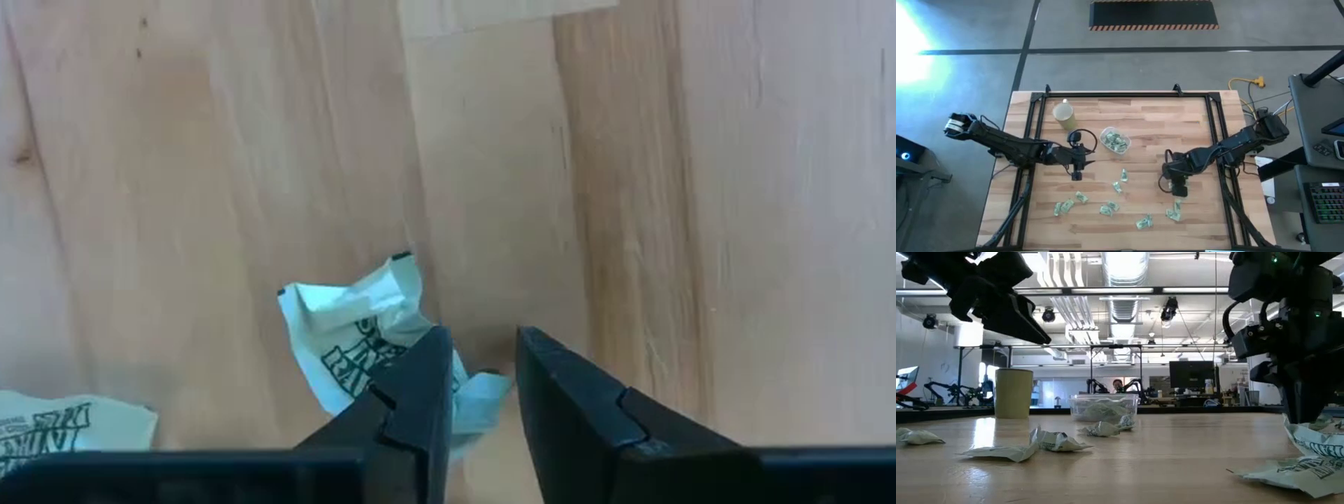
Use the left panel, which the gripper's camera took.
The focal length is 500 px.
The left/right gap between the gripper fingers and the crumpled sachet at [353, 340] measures 0.03 meters left.
